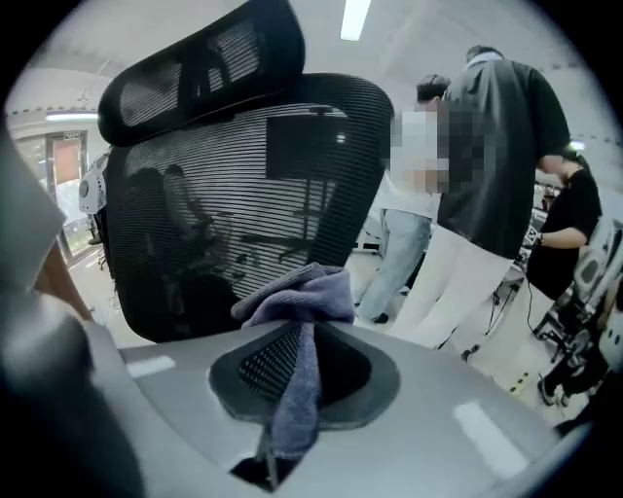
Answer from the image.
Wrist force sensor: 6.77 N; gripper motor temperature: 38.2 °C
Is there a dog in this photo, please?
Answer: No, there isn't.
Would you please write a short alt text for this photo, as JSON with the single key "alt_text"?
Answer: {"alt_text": "Fisheye view of a mesh-backed chair in a bright room, with a cloth in front of it and people standing to the right"}
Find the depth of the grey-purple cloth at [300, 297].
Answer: About 3.8in.
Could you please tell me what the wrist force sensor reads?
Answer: 6.77 N
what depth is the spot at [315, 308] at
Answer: About 3.9in.
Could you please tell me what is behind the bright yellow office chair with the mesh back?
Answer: The mesh chair is black; people stand behind it.
